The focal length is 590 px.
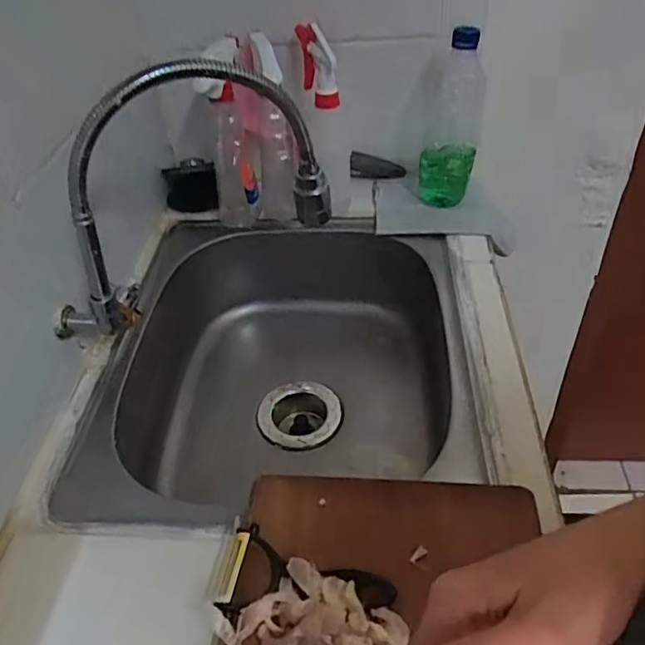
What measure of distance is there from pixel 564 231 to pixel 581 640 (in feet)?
2.684

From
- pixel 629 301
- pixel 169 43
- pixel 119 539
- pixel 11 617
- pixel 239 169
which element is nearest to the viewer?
pixel 11 617

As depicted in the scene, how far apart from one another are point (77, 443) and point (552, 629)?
465mm

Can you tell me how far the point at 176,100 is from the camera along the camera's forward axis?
769 millimetres

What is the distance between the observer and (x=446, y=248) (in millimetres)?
764

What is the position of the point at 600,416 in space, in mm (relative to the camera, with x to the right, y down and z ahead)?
(740, 249, 1558)

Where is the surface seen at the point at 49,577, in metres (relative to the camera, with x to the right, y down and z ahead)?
(-0.214, 0.200, 0.459)

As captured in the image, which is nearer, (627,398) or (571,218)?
(571,218)

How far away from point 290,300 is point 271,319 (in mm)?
47

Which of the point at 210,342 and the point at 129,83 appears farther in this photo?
the point at 210,342

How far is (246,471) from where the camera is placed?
0.696 metres

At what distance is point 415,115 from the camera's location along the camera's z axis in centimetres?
92.5

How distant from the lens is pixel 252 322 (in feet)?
2.925

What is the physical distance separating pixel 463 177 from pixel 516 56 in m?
0.244

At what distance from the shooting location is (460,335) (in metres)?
0.618

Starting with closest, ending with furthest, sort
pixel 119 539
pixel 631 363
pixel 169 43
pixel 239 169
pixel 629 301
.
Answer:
1. pixel 119 539
2. pixel 239 169
3. pixel 169 43
4. pixel 629 301
5. pixel 631 363

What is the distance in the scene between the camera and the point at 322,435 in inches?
28.74

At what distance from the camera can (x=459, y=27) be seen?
0.687 m

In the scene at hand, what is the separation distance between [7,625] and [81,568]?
0.198 feet

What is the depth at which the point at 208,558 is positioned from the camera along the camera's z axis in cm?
46.9

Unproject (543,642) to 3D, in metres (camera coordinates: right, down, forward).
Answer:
(0.082, 0.120, 0.219)

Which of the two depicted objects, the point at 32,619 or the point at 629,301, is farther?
the point at 629,301

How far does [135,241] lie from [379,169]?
1.224 feet
